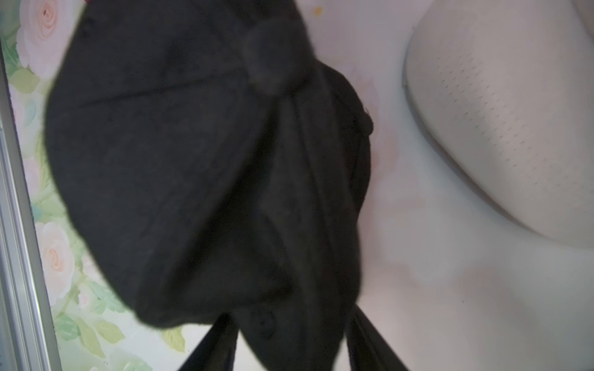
<question>For this image, determine the depth of the spot at (398,273). (Unit: cm) Answer in JSON.</question>
<answer>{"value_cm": 14.9}</answer>
<question>For this image, determine the depth of the spot at (66,348). (Unit: cm) Answer in JSON.</question>
<answer>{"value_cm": 25.5}</answer>
<question>For this image, determine the depth of the spot at (478,60). (Unit: cm) Answer in JSON.</question>
<answer>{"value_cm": 12.6}</answer>
<question>For this image, determine the depth of the spot at (406,142). (Unit: cm) Answer in JSON.</question>
<answer>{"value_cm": 14.6}</answer>
